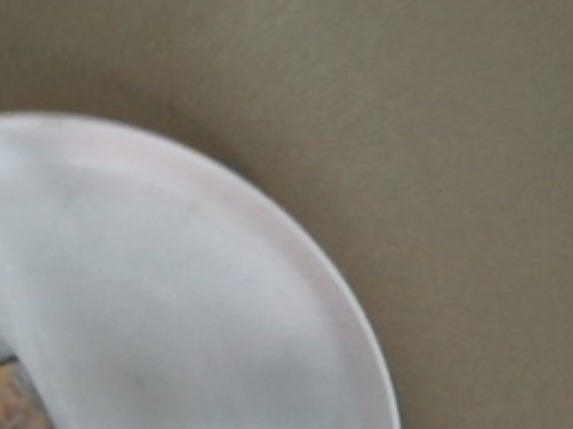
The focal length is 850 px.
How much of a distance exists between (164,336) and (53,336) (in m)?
0.03

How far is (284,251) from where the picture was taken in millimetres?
218

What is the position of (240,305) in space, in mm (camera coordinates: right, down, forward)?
(-12, 24, 224)

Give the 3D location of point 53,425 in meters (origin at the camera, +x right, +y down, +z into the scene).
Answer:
(-0.063, 0.057, 0.221)

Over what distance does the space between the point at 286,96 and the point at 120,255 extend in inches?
2.37

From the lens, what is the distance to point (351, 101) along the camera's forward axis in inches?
8.85

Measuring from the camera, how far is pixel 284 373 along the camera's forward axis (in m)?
0.23

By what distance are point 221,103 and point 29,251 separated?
2.54 inches

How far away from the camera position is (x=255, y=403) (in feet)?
0.75

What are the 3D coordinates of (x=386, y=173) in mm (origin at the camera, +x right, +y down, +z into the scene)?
(25, -11, 227)

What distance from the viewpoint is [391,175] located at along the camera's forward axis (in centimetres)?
22.8

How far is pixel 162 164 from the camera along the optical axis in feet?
0.70

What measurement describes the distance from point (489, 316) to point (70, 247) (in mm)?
113

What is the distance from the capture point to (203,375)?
227 mm

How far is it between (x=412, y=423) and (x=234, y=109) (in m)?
0.10

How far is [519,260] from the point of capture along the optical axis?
233 mm

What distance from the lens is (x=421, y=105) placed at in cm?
22.6

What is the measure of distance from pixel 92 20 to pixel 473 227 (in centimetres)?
11.4
